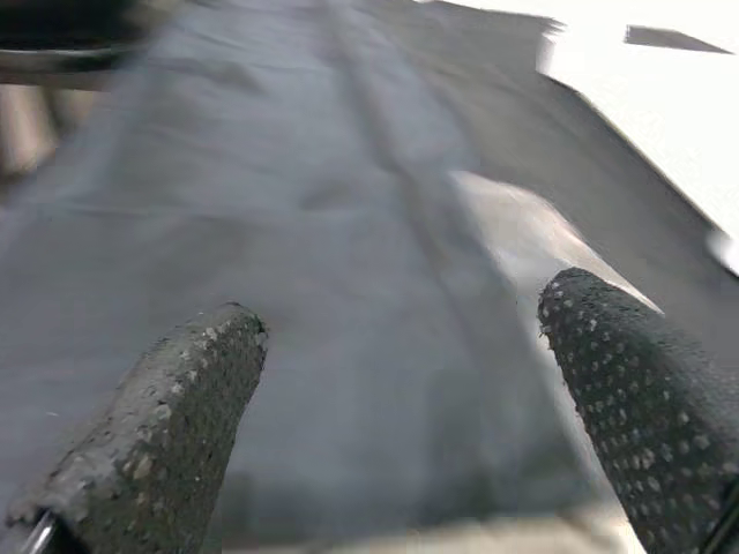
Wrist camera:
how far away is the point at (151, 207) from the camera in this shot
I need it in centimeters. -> approx. 24.9 centimeters
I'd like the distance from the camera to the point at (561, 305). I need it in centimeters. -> approx. 9.4 centimeters
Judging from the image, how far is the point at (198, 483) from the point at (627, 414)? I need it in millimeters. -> approx. 67 millimeters
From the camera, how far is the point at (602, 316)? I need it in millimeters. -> approx. 81 millimeters
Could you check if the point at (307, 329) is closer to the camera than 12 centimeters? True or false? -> false
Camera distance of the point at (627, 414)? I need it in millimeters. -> approx. 73 millimeters
